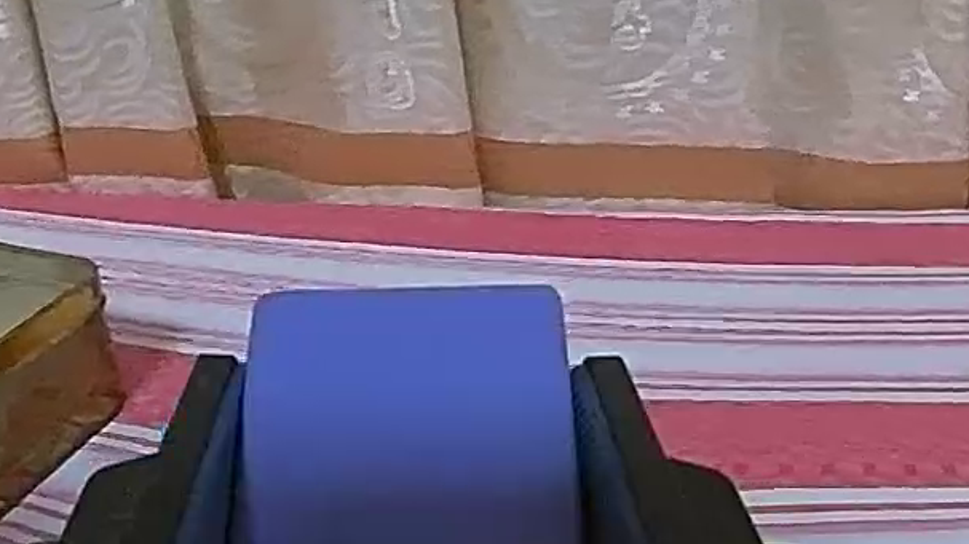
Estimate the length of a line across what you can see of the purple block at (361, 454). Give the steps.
Real size ~ 3.7 cm
Edge pixels: (240, 458), (575, 448)
Size in the image = sqrt((575 - 240)**2 + (458 - 448)**2) = 335 px
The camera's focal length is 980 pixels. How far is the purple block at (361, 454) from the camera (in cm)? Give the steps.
Depth = focal length * real size / size in the image = 980 * 3.7 / 335 = 10.8 cm
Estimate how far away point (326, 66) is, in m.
0.51
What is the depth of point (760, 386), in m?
0.32
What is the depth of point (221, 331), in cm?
38.9
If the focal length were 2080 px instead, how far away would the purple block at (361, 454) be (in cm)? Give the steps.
Depth = focal length * real size / size in the image = 2080 * 3.7 / 335 = 23.0 cm
